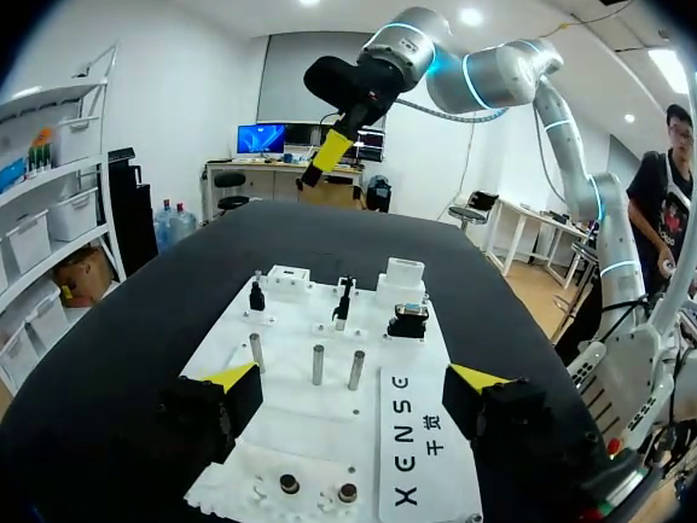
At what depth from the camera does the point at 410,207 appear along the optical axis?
9.804 feet

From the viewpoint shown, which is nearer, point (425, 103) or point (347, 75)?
point (347, 75)

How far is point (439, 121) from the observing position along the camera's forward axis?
101.02 inches

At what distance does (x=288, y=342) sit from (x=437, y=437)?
0.164 m

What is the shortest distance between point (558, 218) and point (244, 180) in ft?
10.743

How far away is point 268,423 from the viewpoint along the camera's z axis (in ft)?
0.501

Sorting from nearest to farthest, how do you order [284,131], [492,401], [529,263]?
1. [492,401]
2. [284,131]
3. [529,263]

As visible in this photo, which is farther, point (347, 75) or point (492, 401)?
point (347, 75)

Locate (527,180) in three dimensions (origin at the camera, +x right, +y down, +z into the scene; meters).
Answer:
(2.146, -1.010, 2.411)

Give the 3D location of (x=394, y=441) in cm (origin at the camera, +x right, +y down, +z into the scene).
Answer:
(3.3, 13.1, 15.0)

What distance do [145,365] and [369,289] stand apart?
0.985 ft

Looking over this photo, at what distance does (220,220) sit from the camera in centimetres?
58.8

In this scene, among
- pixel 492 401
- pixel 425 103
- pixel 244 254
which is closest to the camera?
pixel 492 401

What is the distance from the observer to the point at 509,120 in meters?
2.277

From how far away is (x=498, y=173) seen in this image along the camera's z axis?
2.563 m

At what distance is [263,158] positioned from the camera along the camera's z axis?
268.2 cm

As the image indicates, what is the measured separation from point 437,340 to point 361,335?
0.087 m

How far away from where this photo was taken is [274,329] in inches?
9.98

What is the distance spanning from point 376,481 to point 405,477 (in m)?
0.020

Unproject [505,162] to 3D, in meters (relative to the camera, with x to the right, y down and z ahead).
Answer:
(1.850, -1.202, 2.442)

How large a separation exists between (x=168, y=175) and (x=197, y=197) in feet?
1.679

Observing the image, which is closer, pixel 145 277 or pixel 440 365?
pixel 440 365

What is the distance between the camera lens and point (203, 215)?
2448 millimetres
